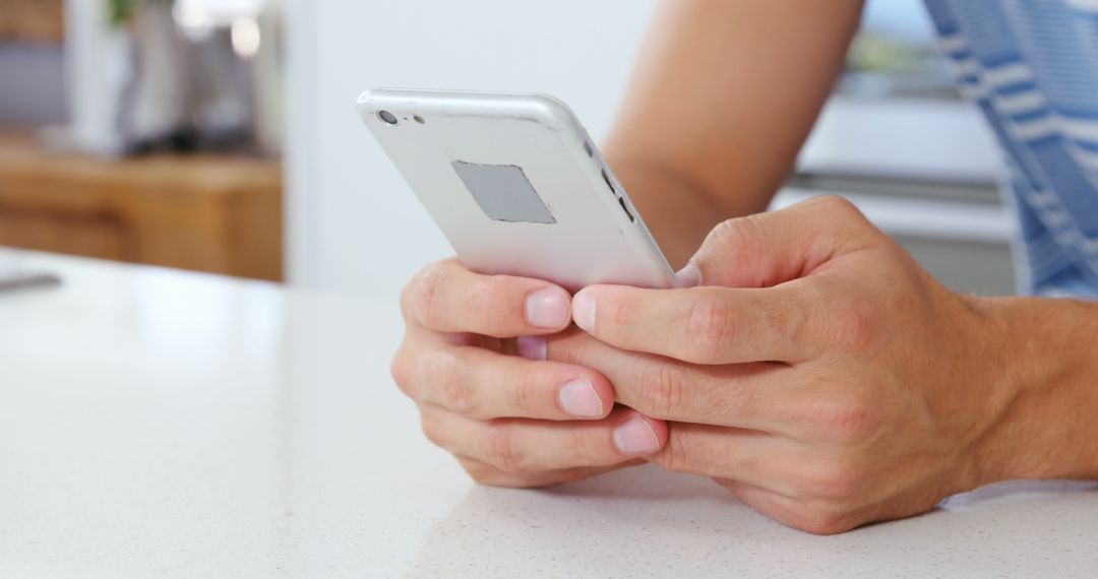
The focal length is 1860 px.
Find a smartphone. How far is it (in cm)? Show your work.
Location: (516, 185)
Endpoints: (362, 93), (676, 286)
Span in the image = sqrt((676 - 362)^2 + (286 - 93)^2) = 369 px
Real span: about 12.0 cm
Depth = focal length * real span / span in the image = 1860 * 12.0 / 369 = 60.5 cm
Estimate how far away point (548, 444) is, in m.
0.653
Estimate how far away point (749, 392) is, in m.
0.614
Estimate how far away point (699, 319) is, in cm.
59.7
